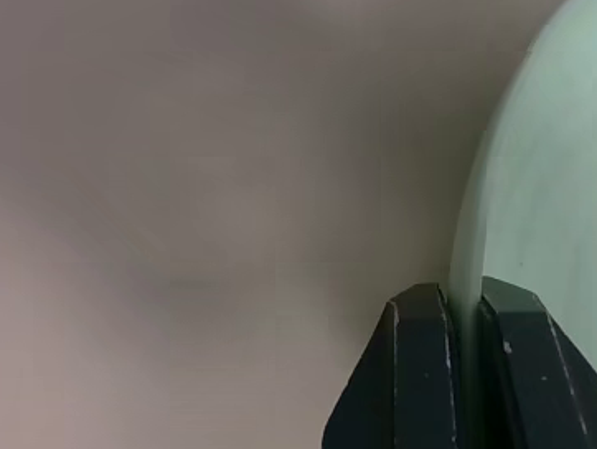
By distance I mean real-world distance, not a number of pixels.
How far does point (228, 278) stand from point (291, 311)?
0.01 meters

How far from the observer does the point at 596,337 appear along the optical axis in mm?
120

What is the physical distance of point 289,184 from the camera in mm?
131

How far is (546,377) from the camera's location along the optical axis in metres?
0.07

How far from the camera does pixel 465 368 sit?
0.08 meters

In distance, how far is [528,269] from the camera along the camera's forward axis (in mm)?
117

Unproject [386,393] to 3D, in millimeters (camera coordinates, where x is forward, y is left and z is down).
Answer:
(69, -10, 18)

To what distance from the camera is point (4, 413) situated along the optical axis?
4.47 inches

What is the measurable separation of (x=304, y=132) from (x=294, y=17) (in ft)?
0.08

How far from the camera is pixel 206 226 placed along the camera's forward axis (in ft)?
0.41

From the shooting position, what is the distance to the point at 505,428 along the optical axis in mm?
66

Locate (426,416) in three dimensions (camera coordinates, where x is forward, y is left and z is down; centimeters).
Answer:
(6.6, -1.3, 2.0)

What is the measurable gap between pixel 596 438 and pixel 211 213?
0.267ft

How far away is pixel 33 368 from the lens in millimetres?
115

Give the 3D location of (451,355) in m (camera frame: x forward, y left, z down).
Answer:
(0.072, -0.017, 0.015)
